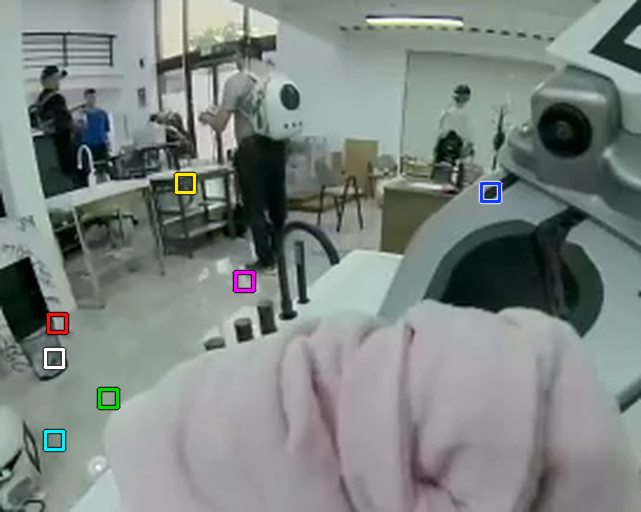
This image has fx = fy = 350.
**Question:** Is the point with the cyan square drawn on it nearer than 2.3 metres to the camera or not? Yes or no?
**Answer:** Yes

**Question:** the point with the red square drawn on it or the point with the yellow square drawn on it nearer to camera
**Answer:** point with the red square drawn on it

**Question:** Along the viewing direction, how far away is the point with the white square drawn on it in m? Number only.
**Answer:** 1.8

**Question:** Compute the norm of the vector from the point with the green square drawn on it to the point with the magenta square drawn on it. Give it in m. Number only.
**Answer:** 1.5

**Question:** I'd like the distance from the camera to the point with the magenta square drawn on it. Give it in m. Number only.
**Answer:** 2.9

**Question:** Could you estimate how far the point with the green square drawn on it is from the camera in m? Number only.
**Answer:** 1.6

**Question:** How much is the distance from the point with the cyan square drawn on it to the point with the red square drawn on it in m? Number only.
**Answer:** 1.0

